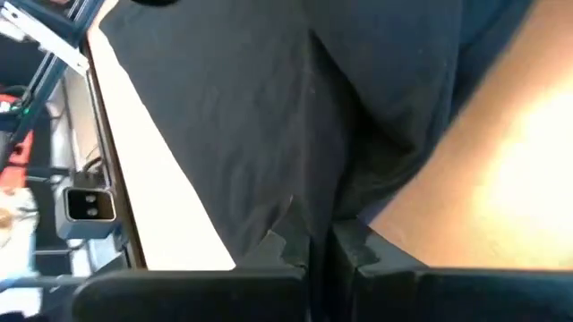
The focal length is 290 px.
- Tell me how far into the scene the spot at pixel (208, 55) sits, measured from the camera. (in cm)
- Approximately 27.9 centimetres.
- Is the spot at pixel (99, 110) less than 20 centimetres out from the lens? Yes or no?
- No.
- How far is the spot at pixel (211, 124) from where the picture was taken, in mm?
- Approximately 255 millimetres.
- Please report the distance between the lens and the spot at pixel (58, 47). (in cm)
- Approximately 49.5 centimetres.
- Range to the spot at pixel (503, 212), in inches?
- Approximately 4.7 inches.
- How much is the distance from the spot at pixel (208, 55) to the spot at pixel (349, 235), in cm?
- Approximately 25.6 centimetres.
